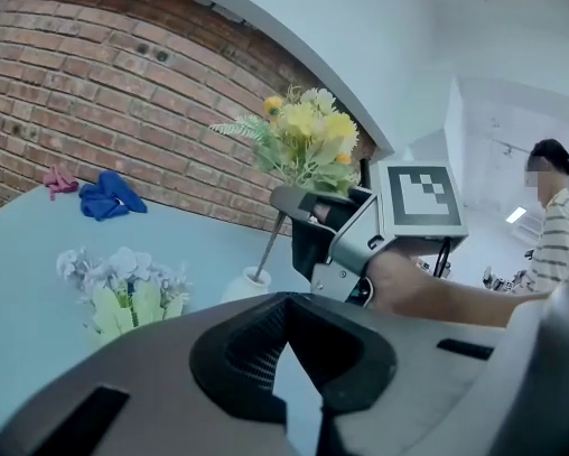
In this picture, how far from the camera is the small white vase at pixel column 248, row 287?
Around 19.6 cm.

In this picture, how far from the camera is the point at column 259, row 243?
Around 61.1 cm.

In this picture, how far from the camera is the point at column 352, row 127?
Around 18.3 cm.

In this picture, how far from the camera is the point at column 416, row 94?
Around 65.3 cm.

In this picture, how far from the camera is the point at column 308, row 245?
Around 18.8 cm.

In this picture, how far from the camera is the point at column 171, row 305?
Around 18.6 cm.

